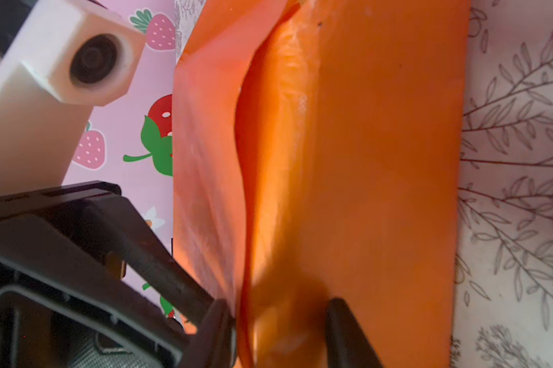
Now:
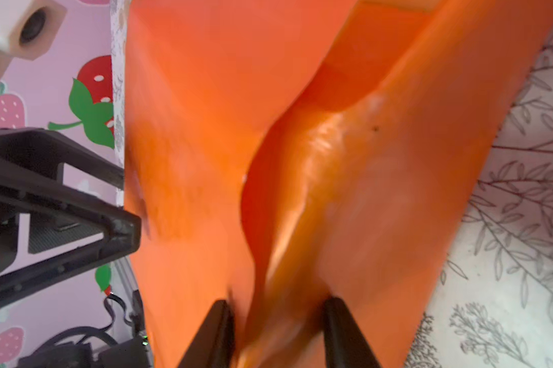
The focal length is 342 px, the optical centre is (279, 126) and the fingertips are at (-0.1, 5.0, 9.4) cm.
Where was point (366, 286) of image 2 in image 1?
[370, 294]
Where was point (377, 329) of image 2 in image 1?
[392, 344]
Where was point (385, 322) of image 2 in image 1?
[400, 335]
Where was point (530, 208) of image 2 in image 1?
[543, 224]
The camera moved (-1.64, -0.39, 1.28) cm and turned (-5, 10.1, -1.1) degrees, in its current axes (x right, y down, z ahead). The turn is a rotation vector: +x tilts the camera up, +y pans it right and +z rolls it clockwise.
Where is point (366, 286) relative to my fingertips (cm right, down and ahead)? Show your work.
Same point in image 1: (370, 294)
Lens distortion: small
Without the rotation = (370, 294) rotated by (5, -10.1, 1.1) degrees = (303, 255)
Shift in x = 303 - 366 = -63 px
Pixels from centre = 303 - 279 = 24 px
Depth = (focal length · move right - pixels from centre · move ahead) / shift = (342 · (-1.64) - 24 · 1.28) / (-63) = (-560.88 - 30.72) / (-63) = -591.6 / (-63) = 9.4 cm
Right of the camera ≈ 2.4 cm
Down from the camera ≈ 4.1 cm
Offset = (right, down, depth) - fingertips = (2.4, 4.1, 9.4) - (-0.1, 5.0, 9.4) = (2.5, -0.9, 0.0) cm
Between the fingers? maybe
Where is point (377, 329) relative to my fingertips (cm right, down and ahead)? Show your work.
Same point in image 1: (392, 344)
Lens distortion: small
Without the rotation = (392, 344) rotated by (5, -10.1, 1.1) degrees = (321, 298)
Shift in x = 321 - 377 = -56 px
Pixels from centre = 321 - 279 = 42 px
Depth = (focal length · move right - pixels from centre · move ahead) / shift = (342 · (-1.64) - 42 · 1.28) / (-56) = (-560.88 - 53.76) / (-56) = -614.64 / (-56) = 11.0 cm
Right of the camera ≈ 3.1 cm
Down from the camera ≈ 6.1 cm
Offset = (right, down, depth) - fingertips = (3.1, 6.1, 11.0) - (-0.1, 5.0, 9.4) = (3.2, 1.1, 1.6) cm
Between the fingers? maybe
